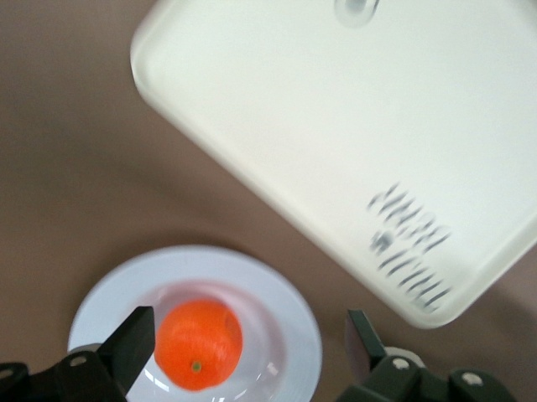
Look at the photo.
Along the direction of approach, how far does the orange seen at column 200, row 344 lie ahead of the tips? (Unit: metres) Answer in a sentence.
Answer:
Only counting the approach direction, the orange seen at column 200, row 344 is forward of the fingertip plane by 0.073 m.
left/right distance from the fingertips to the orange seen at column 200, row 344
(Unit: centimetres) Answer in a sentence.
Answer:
In the left-right direction, the orange seen at column 200, row 344 is displaced from the claw by 4.3 cm to the left.
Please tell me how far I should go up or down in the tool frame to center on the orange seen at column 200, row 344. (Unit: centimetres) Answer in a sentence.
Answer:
The gripper's vertical error to the orange seen at column 200, row 344, expressed in its own frame, is 4.9 cm down.
